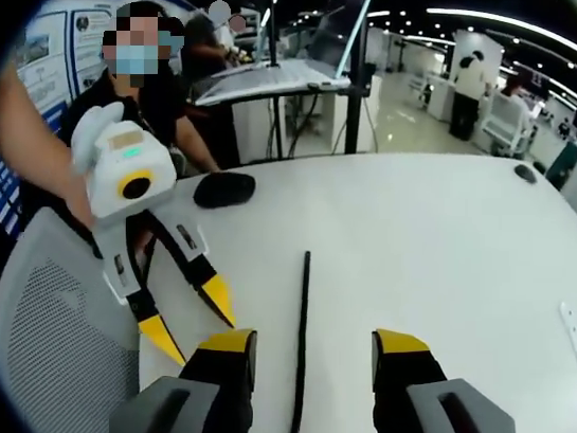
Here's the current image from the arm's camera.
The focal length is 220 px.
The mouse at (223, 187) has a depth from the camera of 0.334 m.
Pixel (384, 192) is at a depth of 0.345 m.
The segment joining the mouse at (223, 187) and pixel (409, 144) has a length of 2.451 m.
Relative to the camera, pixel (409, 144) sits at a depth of 2.159 m.
